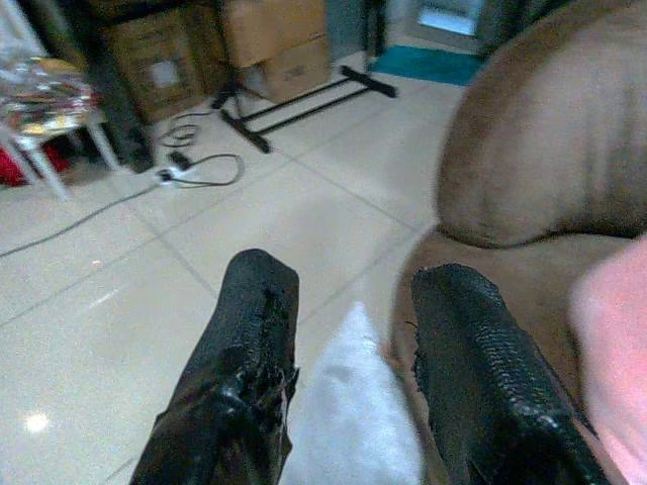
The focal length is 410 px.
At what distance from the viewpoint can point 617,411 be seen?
1.216 ft

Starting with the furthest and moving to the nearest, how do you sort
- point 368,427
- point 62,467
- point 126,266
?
1. point 126,266
2. point 62,467
3. point 368,427

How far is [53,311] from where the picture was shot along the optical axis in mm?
1094

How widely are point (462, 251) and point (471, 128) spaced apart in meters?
0.193

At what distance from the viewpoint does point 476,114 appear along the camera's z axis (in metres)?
0.553

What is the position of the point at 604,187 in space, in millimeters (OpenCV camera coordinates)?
(408, -74, 598)

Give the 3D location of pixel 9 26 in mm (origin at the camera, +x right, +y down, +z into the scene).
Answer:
(-1090, -727, 1408)

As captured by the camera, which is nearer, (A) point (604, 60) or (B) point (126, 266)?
(A) point (604, 60)

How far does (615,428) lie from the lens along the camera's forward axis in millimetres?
370

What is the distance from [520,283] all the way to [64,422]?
0.958 meters

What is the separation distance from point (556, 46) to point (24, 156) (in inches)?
65.58

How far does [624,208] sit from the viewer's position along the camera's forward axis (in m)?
0.614

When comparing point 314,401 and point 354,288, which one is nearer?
point 314,401

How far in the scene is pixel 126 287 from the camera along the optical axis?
3.720 ft

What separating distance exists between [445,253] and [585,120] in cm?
26.3

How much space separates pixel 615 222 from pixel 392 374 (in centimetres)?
42.3

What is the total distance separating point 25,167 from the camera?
57.73 inches

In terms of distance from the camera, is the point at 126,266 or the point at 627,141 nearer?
the point at 627,141

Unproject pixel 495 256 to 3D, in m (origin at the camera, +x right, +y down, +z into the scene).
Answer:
(0.262, 0.028, 0.630)

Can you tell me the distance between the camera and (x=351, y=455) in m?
0.495

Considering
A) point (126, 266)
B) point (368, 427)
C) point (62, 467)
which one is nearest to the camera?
point (368, 427)

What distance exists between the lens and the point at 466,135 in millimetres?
561

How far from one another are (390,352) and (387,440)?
0.135 metres
